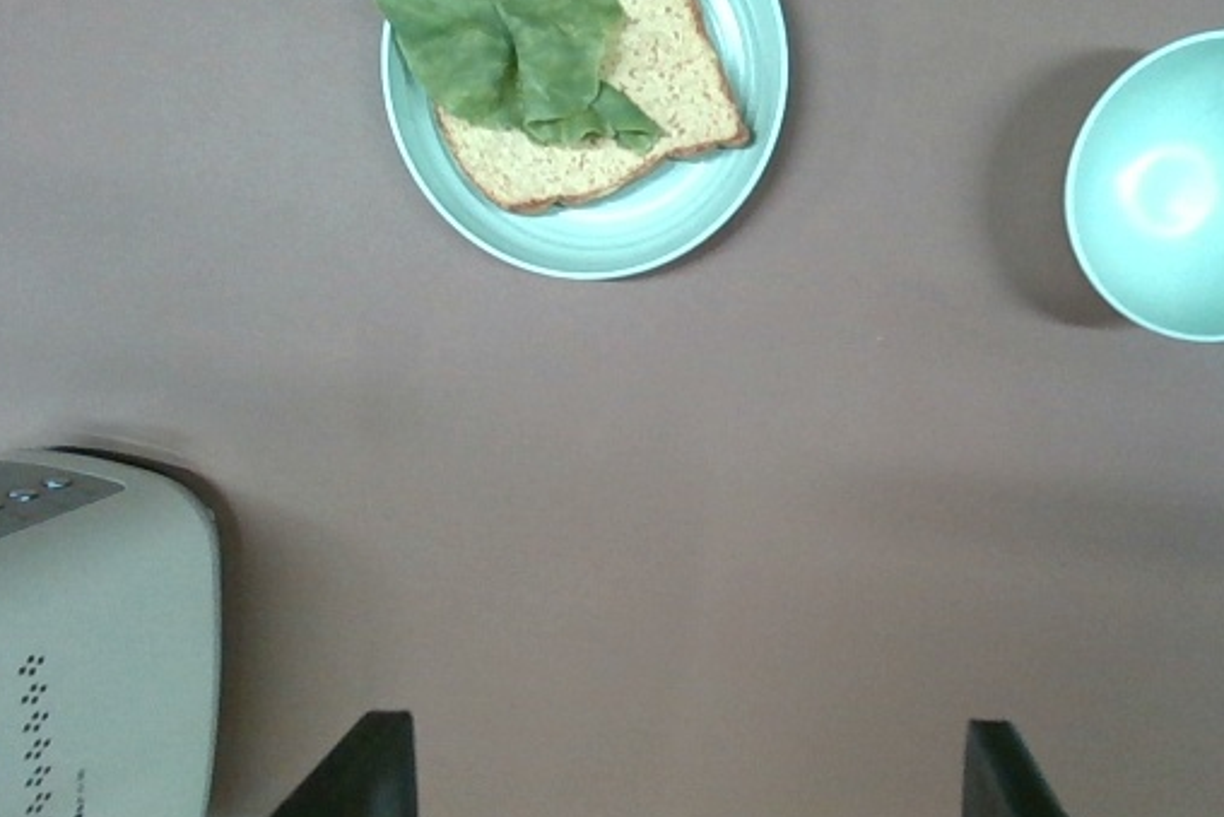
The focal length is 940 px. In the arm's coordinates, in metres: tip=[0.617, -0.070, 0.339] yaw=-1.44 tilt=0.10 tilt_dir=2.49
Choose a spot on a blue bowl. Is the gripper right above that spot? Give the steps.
Blue bowl: at (1220, 189)
Spot straight below the gripper: (774, 433)
Error right in the image ≈ 0.220 m
Error up in the image ≈ 0.120 m
Image right, in the arm's axes = (cos(yaw), sin(yaw)) = (cos(-1.44), sin(-1.44)) = (0.130, -0.991)
Image up, in the arm's axes = (-sin(yaw), cos(yaw)) = (0.991, 0.130)
Move = error right × image right + error up × image up = 0.220 × (0.130, -0.991) + 0.120 × (0.991, 0.130) = (0.148, -0.202) m
Target = tip + move = (0.617, -0.070) + (0.148, -0.202) = (0.765, -0.272) m
Distance to move = √(0.148² + (-0.202)²) = 0.250 m
Lined up (within 0.02 m)? 0.250 ≥ 0.02, so no
